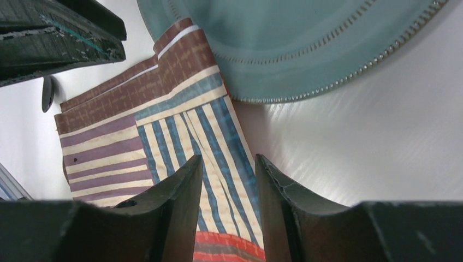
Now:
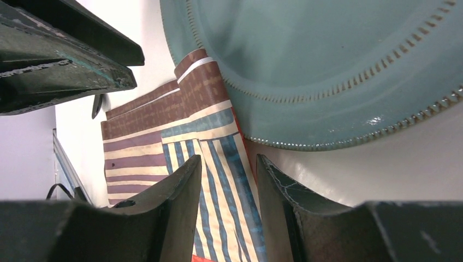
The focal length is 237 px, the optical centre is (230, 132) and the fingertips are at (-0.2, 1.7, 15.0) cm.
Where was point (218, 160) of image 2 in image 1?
[208, 125]
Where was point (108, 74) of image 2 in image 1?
[99, 44]
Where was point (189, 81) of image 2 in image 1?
[175, 51]
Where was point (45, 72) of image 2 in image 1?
[25, 41]
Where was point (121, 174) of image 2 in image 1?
[86, 168]
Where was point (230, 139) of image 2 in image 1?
[220, 101]
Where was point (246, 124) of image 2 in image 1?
[234, 87]
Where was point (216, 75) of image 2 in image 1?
[204, 41]
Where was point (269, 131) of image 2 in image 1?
[257, 90]
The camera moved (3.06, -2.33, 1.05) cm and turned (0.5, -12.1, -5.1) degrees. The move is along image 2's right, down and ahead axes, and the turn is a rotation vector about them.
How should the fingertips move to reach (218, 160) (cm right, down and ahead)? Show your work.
In image 1: (208, 125)
Lens distortion: small
With the camera's turn undone = (208, 125) rotated by (-0.5, 12.1, 5.1) degrees = (259, 127)
Parallax in x = 259 - 218 = 41 px
Pixels from centre = 259 - 230 = 29 px
Depth = (focal length * move right - pixels from centre * move ahead) / parallax = (237 * 3.06 - 29 * 1.05) / 41 = (725.22 - 30.45) / 41 = 694.77 / 41 = 16.9 cm
Right of the camera = (x - centre x) * depth / focal length = (218 - 230) * 16.9 / 237 = -0.9 cm
Down from the camera = (y - centre y) * depth / focal length = (160 - 132) * 16.9 / 237 = 2.0 cm
Offset = (right, down, depth) - fingertips = (-0.9, 2.0, 16.9) - (-0.2, 1.7, 15.0) = (-0.7, 0.3, 1.9) cm
Between the fingers? maybe
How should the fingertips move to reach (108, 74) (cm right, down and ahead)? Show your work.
In image 1: (99, 44)
Lens distortion: small
With the camera's turn undone = (99, 44) rotated by (-0.5, 12.1, 5.1) degrees = (166, 45)
Parallax in x = 166 - 108 = 58 px
Pixels from centre = 166 - 230 = -64 px
Depth = (focal length * move right - pixels from centre * move ahead) / parallax = (237 * 3.06 - (-64) * 1.05) / 58 = (725.22 - (-67.2)) / 58 = 792.42 / 58 = 13.7 cm
Right of the camera = (x - centre x) * depth / focal length = (108 - 230) * 13.7 / 237 = -7.1 cm
Down from the camera = (y - centre y) * depth / focal length = (74 - 132) * 13.7 / 237 = -3.4 cm
Offset = (right, down, depth) - fingertips = (-7.1, -3.4, 13.7) - (-0.2, 1.7, 15.0) = (-6.9, -5.1, -1.3) cm
Between the fingers? no
